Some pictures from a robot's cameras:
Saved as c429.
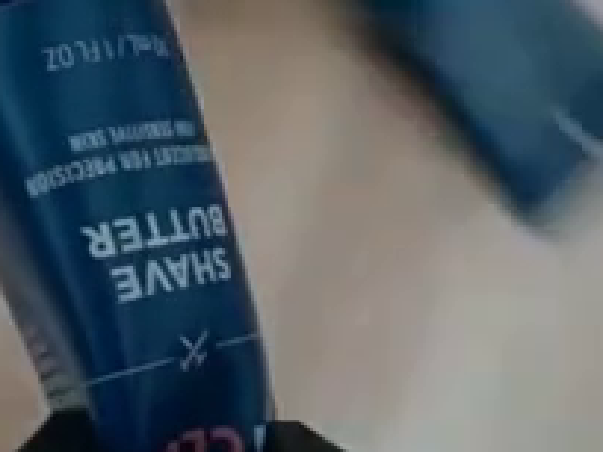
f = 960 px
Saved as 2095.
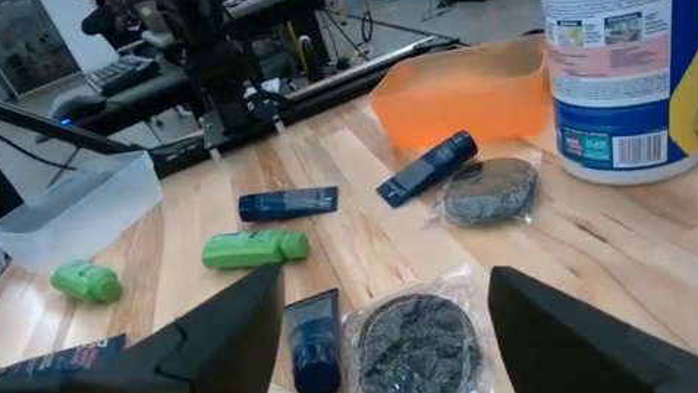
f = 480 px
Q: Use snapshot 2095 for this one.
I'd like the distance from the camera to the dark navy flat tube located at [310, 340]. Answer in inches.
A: ~11.9 inches.
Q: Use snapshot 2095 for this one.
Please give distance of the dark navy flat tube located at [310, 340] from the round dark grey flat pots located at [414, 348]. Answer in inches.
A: ~2.6 inches.
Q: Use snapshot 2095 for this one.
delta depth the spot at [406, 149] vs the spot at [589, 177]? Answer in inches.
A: ~6.6 inches.
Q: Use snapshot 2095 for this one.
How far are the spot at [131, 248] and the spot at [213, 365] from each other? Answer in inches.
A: ~21.6 inches.
